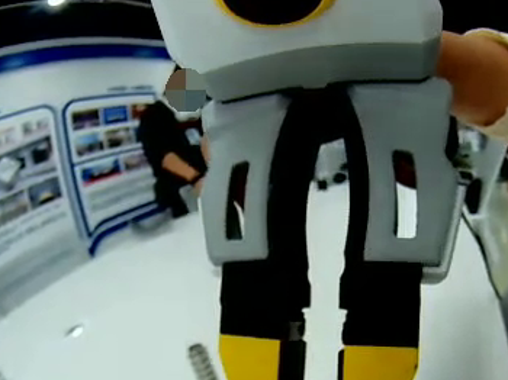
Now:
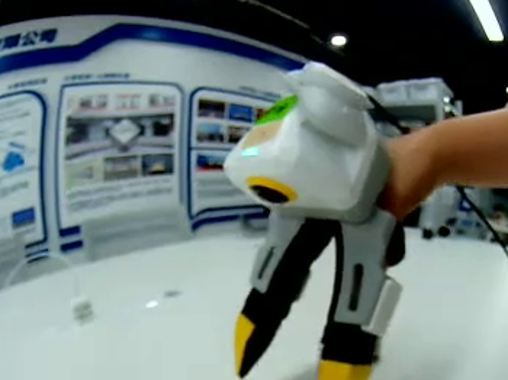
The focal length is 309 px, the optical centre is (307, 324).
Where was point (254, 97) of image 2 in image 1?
[126, 95]
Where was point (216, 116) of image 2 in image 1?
[92, 125]
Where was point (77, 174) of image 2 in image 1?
out of view
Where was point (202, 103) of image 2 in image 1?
[75, 116]
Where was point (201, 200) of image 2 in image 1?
[94, 214]
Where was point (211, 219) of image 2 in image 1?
[106, 231]
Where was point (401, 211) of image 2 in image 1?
moved
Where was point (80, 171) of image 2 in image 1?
out of view
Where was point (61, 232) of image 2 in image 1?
out of view
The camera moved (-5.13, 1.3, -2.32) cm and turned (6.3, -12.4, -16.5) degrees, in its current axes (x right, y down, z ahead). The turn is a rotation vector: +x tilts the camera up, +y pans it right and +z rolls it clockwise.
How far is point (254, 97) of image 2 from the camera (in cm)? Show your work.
Match in image 1: (126, 95)
Lens distortion: too large to triangulate
Depth ≈ 210.9 cm
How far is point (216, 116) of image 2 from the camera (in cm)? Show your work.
Match in image 1: (92, 125)
Lens distortion: too large to triangulate
Depth ≈ 195.8 cm
